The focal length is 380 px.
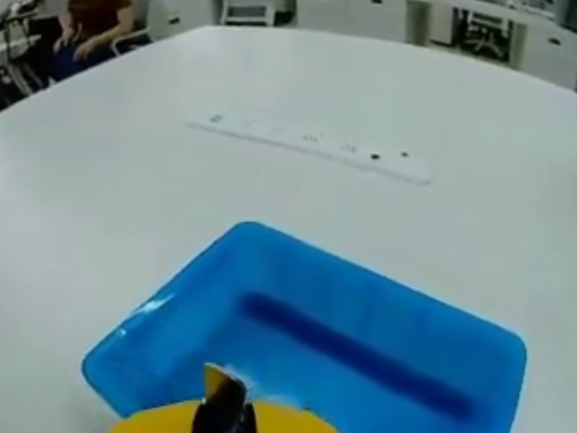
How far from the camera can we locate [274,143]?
400 mm

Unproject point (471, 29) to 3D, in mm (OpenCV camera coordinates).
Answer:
(2268, -2158, 3777)

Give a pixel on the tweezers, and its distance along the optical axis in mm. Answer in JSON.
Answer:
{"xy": [220, 401], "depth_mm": 89}

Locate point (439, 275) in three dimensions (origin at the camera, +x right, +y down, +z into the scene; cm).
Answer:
(10.8, 4.1, 25.5)

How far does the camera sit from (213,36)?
84.4 centimetres

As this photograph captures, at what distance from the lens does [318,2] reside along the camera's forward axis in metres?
2.286

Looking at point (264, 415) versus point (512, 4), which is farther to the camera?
point (512, 4)

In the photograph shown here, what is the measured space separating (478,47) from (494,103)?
427.1 centimetres

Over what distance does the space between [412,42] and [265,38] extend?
6.594 ft

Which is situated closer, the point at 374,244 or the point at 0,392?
the point at 0,392

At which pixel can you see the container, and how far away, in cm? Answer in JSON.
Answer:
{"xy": [361, 363], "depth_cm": 19.7}

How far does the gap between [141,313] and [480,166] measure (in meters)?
0.357

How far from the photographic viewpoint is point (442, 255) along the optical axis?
269 millimetres

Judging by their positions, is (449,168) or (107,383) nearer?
(107,383)

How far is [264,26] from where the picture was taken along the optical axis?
2584 millimetres

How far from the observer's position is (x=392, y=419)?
0.566 feet

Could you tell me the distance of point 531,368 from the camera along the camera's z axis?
191mm

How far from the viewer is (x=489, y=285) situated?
245 mm

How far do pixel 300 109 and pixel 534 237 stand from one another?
315 millimetres
